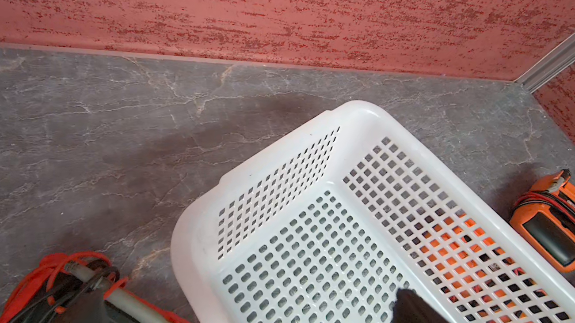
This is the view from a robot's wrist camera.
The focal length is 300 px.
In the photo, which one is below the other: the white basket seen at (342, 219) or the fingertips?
the fingertips

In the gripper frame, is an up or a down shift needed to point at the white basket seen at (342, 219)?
down

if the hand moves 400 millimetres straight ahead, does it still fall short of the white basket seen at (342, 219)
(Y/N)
N

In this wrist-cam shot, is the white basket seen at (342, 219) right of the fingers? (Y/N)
Y

